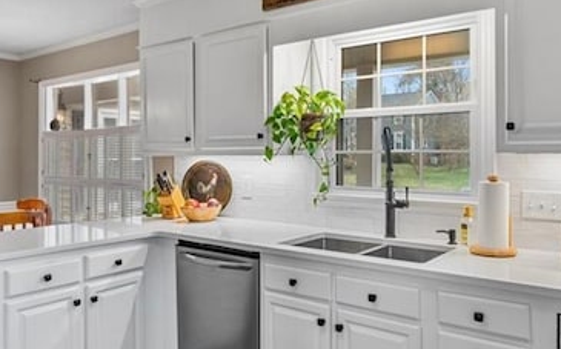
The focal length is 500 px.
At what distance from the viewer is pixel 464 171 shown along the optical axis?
2.55 meters

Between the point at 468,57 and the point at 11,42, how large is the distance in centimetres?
454

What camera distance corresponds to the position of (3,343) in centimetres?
227

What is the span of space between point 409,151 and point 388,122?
0.22m

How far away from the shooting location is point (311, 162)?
306cm

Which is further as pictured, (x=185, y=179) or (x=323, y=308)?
(x=185, y=179)

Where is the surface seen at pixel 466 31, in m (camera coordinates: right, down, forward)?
(0.95, -0.73, 2.52)

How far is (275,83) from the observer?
2935 millimetres

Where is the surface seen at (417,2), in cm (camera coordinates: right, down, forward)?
(66, -82, 238)

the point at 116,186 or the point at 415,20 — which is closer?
the point at 415,20

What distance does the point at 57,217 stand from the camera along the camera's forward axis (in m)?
5.36

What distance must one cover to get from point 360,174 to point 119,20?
106 inches

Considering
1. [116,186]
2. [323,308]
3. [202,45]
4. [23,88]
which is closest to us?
[323,308]

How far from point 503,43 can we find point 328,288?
128 centimetres

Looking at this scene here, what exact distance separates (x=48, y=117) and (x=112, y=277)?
3.42m

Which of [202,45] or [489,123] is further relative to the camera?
[202,45]

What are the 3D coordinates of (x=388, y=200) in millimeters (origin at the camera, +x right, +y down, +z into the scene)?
(558, 135, 2562)

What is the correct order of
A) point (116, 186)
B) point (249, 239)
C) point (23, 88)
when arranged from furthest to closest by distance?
point (23, 88)
point (116, 186)
point (249, 239)

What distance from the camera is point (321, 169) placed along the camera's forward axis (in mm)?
2987

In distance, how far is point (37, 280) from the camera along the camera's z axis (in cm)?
238

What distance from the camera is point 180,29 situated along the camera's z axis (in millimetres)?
3462

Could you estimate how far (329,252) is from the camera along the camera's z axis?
2.21 meters

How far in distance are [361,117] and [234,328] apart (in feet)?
4.47
